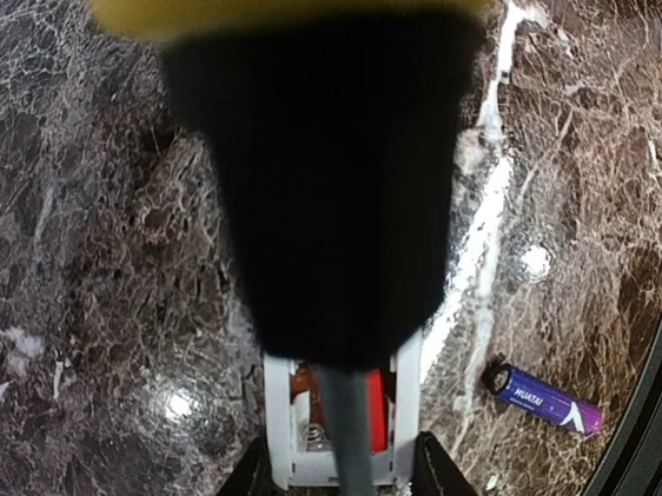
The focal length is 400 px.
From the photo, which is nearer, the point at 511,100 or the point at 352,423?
the point at 352,423

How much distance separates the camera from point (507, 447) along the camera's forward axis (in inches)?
4.25

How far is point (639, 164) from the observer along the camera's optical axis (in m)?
0.12

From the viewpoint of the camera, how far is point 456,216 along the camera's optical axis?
111 mm

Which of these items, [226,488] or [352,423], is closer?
[226,488]

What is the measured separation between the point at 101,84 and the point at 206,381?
0.10m

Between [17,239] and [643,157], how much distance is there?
219mm

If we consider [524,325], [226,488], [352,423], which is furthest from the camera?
[524,325]

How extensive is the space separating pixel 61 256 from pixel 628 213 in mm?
186

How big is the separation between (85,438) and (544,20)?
21.1 centimetres

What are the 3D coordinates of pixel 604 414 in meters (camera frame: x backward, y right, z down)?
(-0.110, 0.095, 0.058)

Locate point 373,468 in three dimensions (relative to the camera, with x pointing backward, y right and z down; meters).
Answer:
(-0.091, 0.011, 0.055)

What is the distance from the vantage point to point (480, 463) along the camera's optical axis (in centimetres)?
10.7

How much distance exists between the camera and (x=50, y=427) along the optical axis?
0.10 metres

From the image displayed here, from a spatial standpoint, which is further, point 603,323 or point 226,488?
point 603,323

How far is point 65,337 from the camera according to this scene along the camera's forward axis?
10.2 cm

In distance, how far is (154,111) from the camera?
107 millimetres

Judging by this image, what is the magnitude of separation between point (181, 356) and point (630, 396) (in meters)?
0.15

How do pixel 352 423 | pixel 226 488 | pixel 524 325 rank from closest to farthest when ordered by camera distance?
pixel 226 488 < pixel 352 423 < pixel 524 325

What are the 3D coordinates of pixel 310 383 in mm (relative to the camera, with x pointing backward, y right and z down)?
(-93, -5, 32)

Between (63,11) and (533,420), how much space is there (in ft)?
0.70

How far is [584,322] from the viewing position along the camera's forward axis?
11.1 centimetres

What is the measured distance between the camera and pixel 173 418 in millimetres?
103
